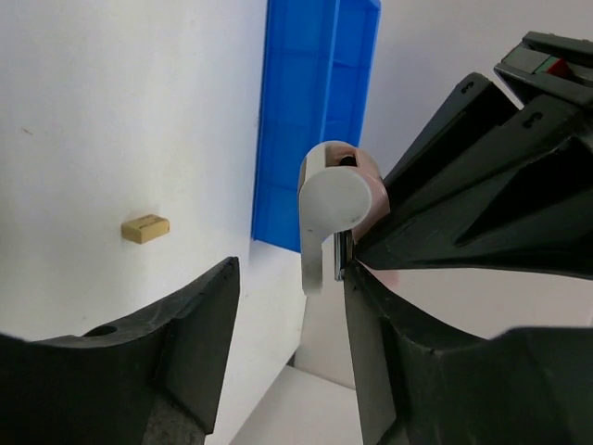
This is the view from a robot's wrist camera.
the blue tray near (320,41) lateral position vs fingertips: Right 2.0 centimeters.
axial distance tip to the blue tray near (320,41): 32.6 centimeters.
